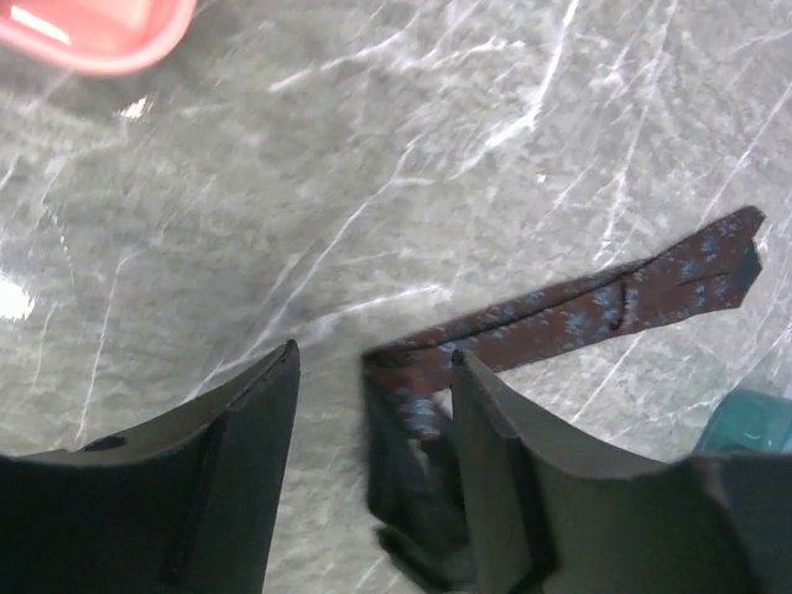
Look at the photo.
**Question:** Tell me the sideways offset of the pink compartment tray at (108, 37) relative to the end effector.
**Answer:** Left 11.5 centimeters

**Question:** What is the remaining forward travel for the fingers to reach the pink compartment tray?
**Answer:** 12.9 centimeters

